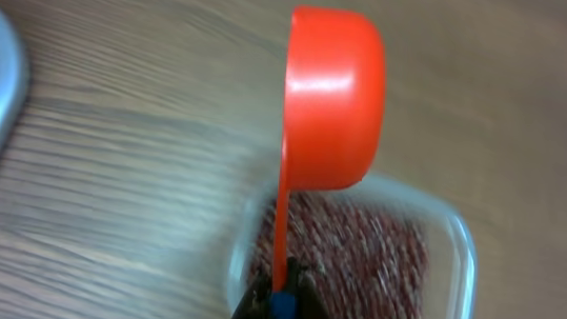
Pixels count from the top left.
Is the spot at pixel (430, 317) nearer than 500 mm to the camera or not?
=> Yes
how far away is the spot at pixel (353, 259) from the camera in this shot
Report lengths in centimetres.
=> About 25.4 cm
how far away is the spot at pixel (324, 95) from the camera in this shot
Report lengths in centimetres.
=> About 9.5 cm
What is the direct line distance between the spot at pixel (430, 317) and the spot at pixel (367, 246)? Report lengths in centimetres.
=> About 6.5 cm
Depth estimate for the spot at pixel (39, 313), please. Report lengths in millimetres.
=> About 239 mm
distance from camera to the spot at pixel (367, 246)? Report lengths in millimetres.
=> About 256 mm
